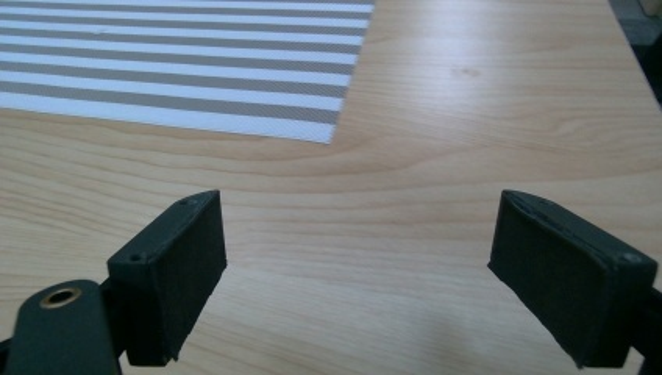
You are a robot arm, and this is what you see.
The depth of the point at [286, 224] is 0.157 meters.
The point at [373, 142] is at a depth of 0.182 meters.
Straight-line distance, the point at [395, 360] to the point at [373, 142]: 0.105 meters.
The camera is separated from the point at [298, 146] by 0.185 meters.
The picture puts the point at [125, 311] at a depth of 0.063 meters.
The point at [536, 77] has a depth from the camera of 0.200 meters.
For the point at [63, 246] versus the point at [395, 360], closer to the camera is the point at [395, 360].
